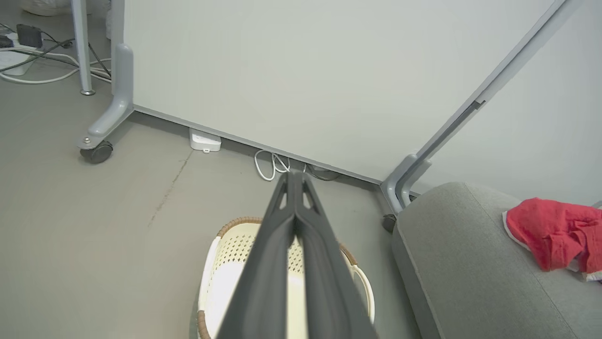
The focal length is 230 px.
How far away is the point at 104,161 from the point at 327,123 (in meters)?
0.633

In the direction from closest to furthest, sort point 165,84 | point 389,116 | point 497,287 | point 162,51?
point 497,287 → point 162,51 → point 165,84 → point 389,116

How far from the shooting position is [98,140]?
547 mm

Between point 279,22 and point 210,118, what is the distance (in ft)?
1.130

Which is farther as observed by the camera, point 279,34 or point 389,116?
point 389,116

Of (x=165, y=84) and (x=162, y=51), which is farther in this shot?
(x=165, y=84)

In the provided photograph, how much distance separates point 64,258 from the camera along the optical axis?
1.331 feet

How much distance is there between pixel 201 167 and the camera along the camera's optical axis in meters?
0.702

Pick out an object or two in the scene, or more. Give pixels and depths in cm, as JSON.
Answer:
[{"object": "clothing", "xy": [550, 230], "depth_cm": 39.6}, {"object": "seat", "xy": [461, 263], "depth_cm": 48.4}]

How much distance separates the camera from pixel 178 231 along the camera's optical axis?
534 mm

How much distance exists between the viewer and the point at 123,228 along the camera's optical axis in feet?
1.602

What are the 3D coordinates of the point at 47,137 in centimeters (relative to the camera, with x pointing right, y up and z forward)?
(-65.6, 6.8, 55.9)

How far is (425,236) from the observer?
23.29 inches

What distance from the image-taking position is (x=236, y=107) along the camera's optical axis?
68.8 centimetres

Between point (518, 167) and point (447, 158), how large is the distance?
34.2 centimetres

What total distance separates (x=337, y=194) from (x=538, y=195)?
99.1 cm

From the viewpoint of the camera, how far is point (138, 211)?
52.9 centimetres

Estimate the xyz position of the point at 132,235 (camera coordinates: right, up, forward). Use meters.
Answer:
(-0.364, -0.156, 0.486)
